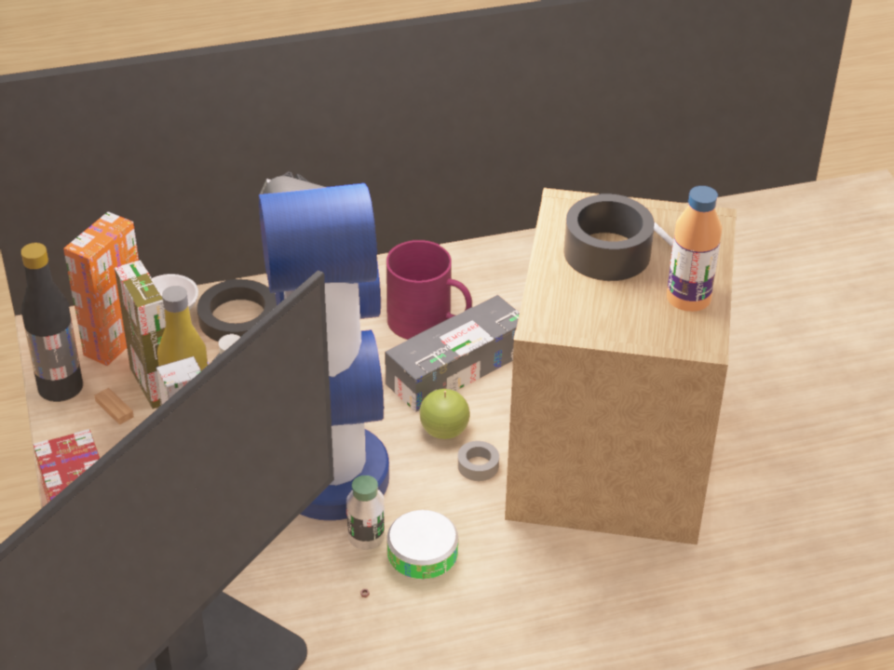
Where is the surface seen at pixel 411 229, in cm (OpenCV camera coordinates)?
(-5.8, -17.0, 268.7)

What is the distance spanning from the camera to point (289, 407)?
1.786 metres

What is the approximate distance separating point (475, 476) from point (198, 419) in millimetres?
535

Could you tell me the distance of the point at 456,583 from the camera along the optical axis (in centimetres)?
196.9

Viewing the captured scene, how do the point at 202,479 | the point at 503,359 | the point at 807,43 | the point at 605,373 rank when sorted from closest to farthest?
the point at 202,479 < the point at 605,373 < the point at 503,359 < the point at 807,43

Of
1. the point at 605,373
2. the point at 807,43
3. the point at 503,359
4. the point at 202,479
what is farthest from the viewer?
the point at 807,43

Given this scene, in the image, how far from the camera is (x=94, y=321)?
2.190 metres

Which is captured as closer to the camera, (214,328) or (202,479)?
(202,479)

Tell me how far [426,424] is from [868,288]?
0.702m

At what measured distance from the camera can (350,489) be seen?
6.667ft

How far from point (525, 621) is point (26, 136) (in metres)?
1.026

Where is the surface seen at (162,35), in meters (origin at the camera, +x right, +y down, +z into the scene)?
(-0.767, -0.808, 4.508)

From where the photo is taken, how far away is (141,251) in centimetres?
256.7

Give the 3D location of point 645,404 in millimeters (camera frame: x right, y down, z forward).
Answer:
(223, 78, 1878)

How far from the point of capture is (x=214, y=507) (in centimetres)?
173.5

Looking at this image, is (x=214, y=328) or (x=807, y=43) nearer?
(x=214, y=328)

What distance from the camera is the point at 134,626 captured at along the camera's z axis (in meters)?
1.693

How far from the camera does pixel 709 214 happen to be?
5.931 ft

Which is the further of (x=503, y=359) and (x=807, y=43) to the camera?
(x=807, y=43)

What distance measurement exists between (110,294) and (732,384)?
830 mm

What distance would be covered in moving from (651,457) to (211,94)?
899 millimetres

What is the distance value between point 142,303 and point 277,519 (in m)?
0.369

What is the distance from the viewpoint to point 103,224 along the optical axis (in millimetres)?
2165
